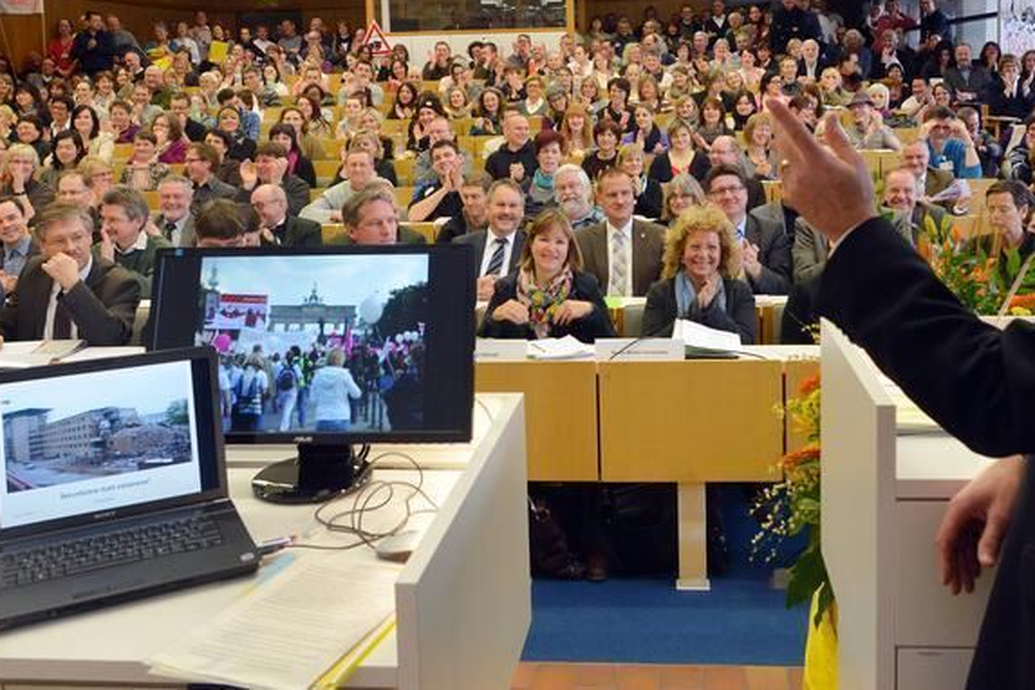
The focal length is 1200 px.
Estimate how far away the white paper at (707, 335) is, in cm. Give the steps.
Endpoints: (672, 330), (742, 349)
True span: about 22.5 cm
Span in pixels = sqrt((742 - 672)^2 + (349 - 330)^2) = 73 px
Depth = focal length * true span / span in pixels = 1200 * 22.5 / 73 = 369.9 cm
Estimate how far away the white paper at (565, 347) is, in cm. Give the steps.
Endpoints: (526, 349), (594, 350)
True span: about 21.0 cm
Span in pixels = sqrt((594 - 526)^2 + (350 - 349)^2) = 68 px
Depth = focal length * true span / span in pixels = 1200 * 21.0 / 68 = 370.6 cm
